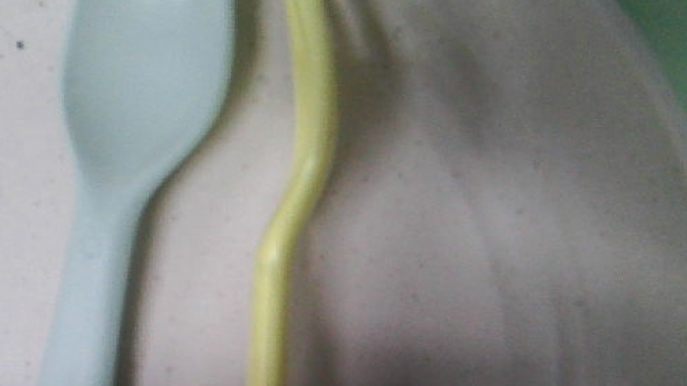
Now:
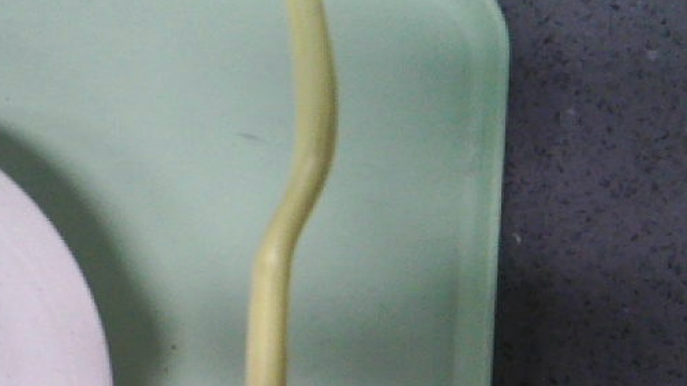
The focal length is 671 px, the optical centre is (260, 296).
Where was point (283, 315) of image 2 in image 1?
moved
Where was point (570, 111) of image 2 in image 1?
out of view
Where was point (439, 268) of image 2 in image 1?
out of view
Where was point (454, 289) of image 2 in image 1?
out of view
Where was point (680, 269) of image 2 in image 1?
out of view
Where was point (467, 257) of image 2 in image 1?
out of view
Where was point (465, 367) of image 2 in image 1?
out of view
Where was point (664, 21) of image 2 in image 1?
out of view
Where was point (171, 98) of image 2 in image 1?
out of view
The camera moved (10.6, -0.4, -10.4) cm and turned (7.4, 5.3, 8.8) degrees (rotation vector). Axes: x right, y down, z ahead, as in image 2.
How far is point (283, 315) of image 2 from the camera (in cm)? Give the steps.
Same point in image 1: it moved, so can't triangulate
Estimated depth ~ 10.9 cm
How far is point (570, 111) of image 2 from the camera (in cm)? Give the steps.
Same point in image 1: out of view, so can't triangulate
Estimated depth ~ 23.1 cm
